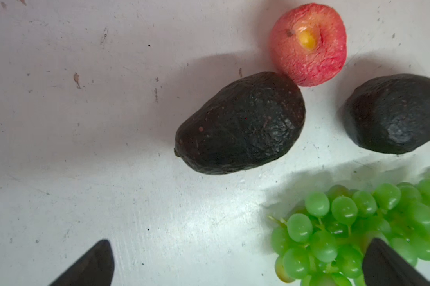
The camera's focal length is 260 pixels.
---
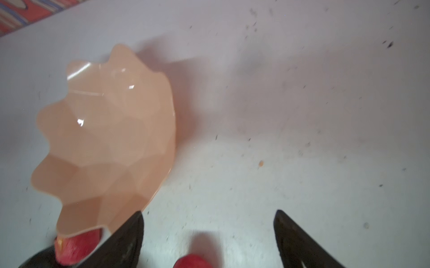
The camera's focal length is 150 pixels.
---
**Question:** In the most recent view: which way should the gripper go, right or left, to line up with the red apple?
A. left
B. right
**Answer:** A.

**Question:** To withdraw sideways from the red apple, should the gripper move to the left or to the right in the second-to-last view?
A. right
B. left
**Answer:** B.

